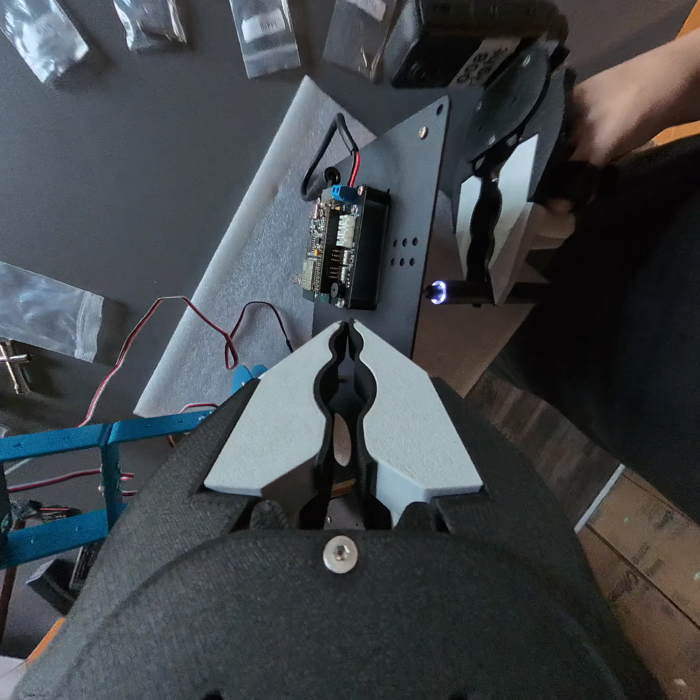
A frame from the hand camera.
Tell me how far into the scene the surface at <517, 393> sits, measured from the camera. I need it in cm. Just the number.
163.6
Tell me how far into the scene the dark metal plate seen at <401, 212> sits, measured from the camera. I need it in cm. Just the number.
15.8
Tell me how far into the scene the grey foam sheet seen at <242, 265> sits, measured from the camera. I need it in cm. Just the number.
24.8
